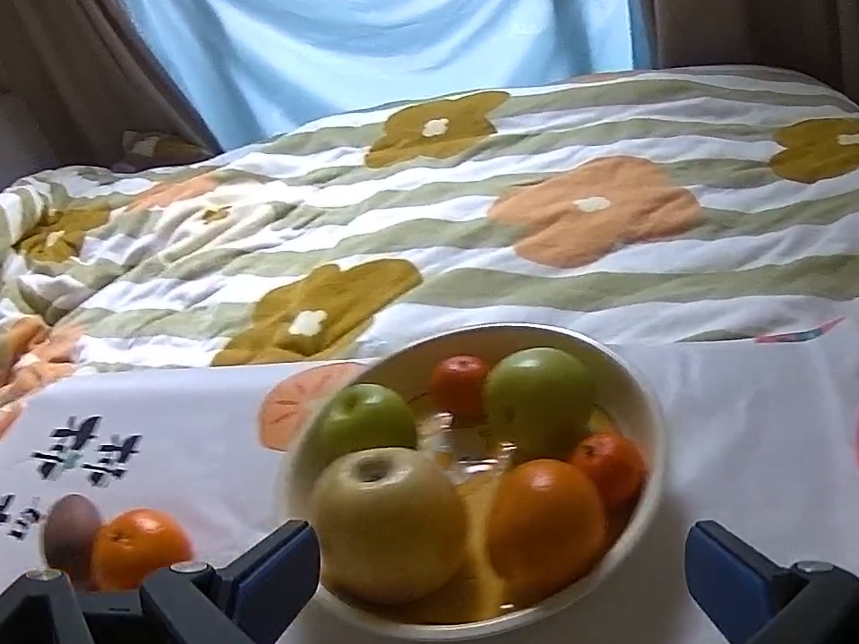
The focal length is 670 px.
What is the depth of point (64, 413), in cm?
49.5
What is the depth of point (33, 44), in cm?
135.9
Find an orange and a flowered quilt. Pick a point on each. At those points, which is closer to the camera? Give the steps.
Orange: pixel (545, 531), depth ≈ 26.1 cm
Flowered quilt: pixel (690, 203), depth ≈ 84.9 cm
Comparison: 26.1 < 84.9
Closer to the camera: orange
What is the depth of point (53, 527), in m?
0.349
